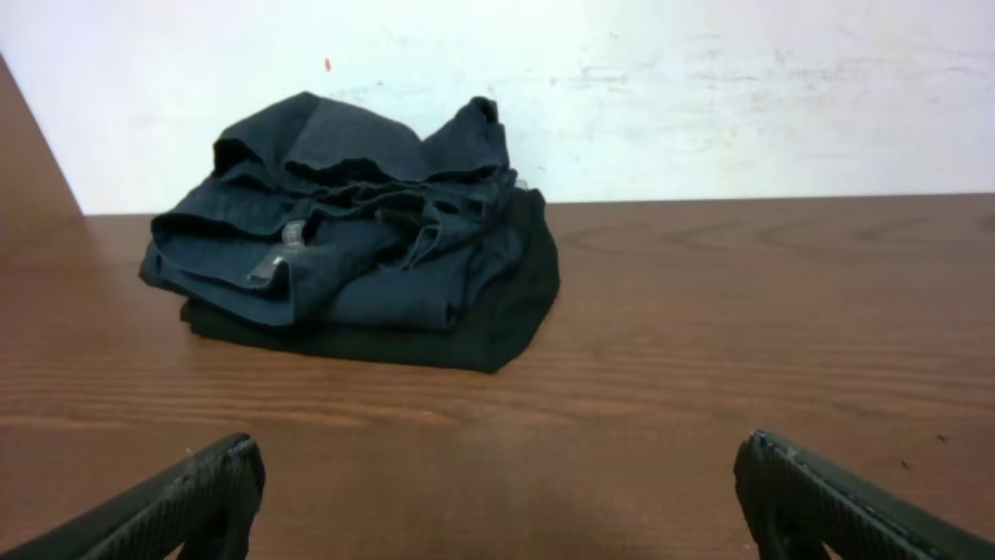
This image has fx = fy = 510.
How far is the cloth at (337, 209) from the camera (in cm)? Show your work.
Physical span ≈ 22.7 cm
Edge pixels: (175, 208), (500, 212)
Span in the image = sqrt((500 - 175)^2 + (212 - 208)^2) = 325 px
Distance = focal length * physical span / span in the image = 510 * 22.7 / 325 = 35.6 cm
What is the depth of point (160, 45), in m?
0.537
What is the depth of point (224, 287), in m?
0.345
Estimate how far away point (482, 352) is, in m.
0.363
